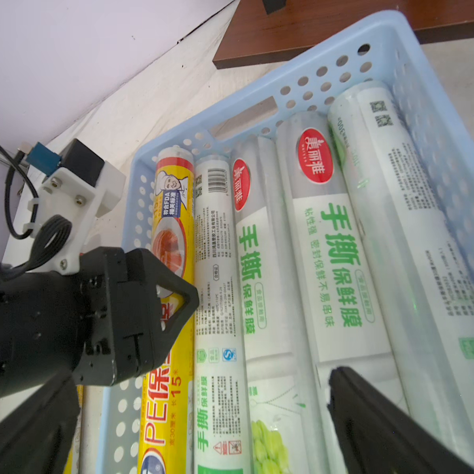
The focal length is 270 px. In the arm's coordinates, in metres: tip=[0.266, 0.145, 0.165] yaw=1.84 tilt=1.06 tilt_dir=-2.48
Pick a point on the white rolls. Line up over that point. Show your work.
White rolls: at (330, 254)
Where the gripper would land: (295, 381)
Error right in the image ≈ 0.037 m
Error up in the image ≈ 0.074 m
Image right, in the arm's axes = (cos(yaw), sin(yaw)) = (cos(1.84), sin(1.84)) = (-0.266, 0.964)
Image up, in the arm's axes = (-sin(yaw), cos(yaw)) = (-0.964, -0.266)
Move = error right × image right + error up × image up = 0.037 × (-0.266, 0.964) + 0.074 × (-0.964, -0.266) = (-0.081, 0.016) m
Goal = tip + move = (0.266, 0.145) + (-0.081, 0.016) = (0.185, 0.161) m
Distance to move = √((-0.081)² + 0.016²) = 0.083 m
Lined up already (within 0.02 m)? 0.083 ≥ 0.02, so no
